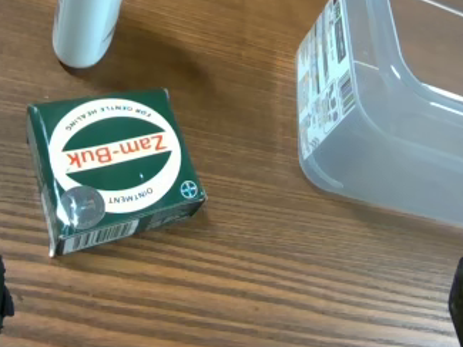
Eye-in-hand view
1 inch of clearance, enough for the green Zam-Buk box?

no

Estimate the camera's range to the green Zam-Buk box. Answer in a sentence.

The scene depth at the green Zam-Buk box is 7 inches.

